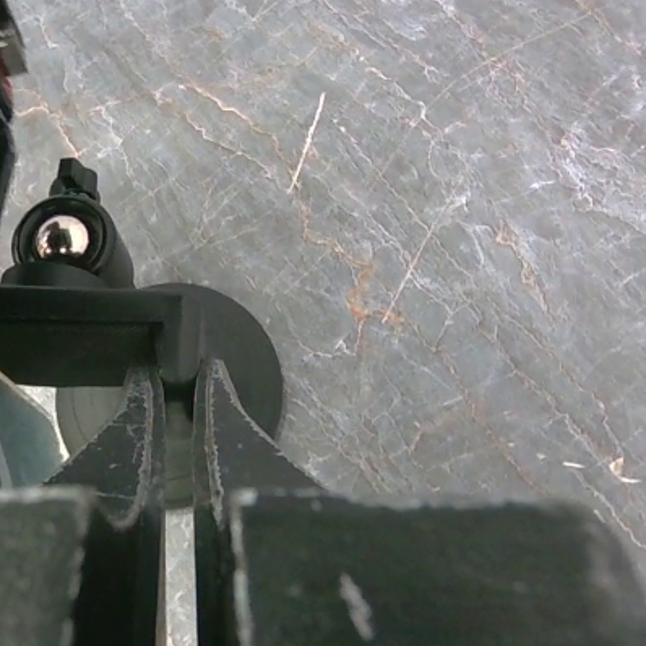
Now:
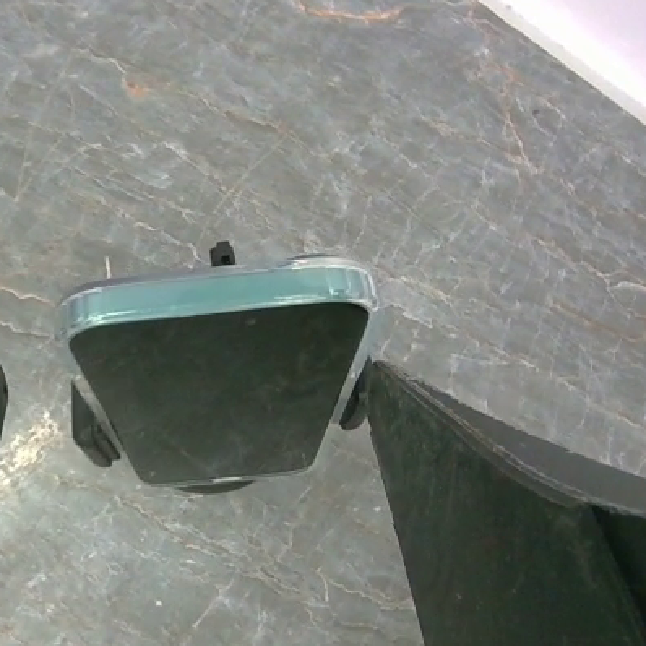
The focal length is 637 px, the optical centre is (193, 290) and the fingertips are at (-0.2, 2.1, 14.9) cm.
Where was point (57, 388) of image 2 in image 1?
[223, 202]
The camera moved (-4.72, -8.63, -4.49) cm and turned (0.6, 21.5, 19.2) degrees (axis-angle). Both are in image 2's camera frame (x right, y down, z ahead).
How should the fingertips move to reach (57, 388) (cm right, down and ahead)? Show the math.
Match in image 1: (223, 202)
Lens distortion: small
Without the rotation = (223, 202) rotated by (-0.6, -21.5, -19.2) degrees = (-52, 240)
Disparity in y = 240 − 388 = -148 px
Pixels from centre = 240 − 290 = -50 px
Depth = (focal length × move down − pixels from centre × move ahead) ÷ disparity = (637 × (-8.63) − (-50) × (-4.49)) ÷ (-148) = (-5497.31 − 224.5) ÷ (-148) = -5721.81 ÷ (-148) = 38.7 cm
Right of the camera = (x − centre x) × depth ÷ focal length = (57 − 193) × 38.7 ÷ 637 = -8.3 cm
Down from the camera = (y − centre y) × depth ÷ focal length = (388 − 290) × 38.7 ÷ 637 = 6.0 cm
From the fingertips = (right, down, depth) − fingertips = (-8.3, 6.0, 38.7) − (-0.2, 2.1, 14.9) = (-8.1, 3.9, 23.8) cm
Between the fingers? no
